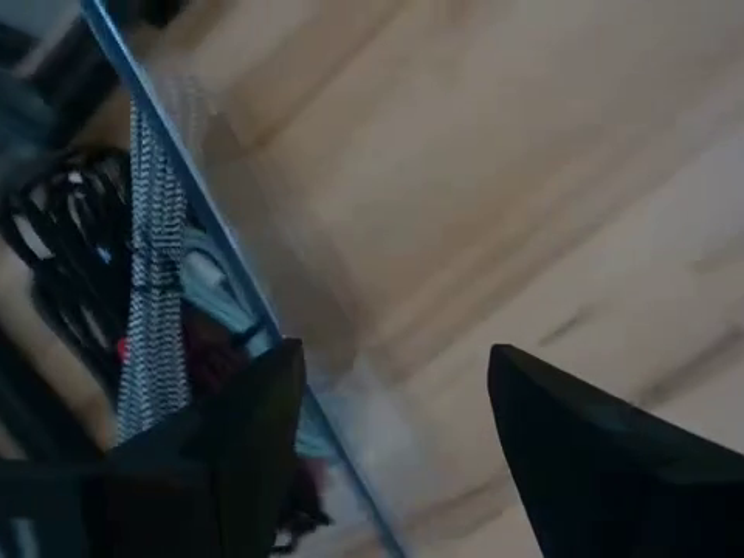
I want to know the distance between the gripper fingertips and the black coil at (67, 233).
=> 6.6 inches, roughly.
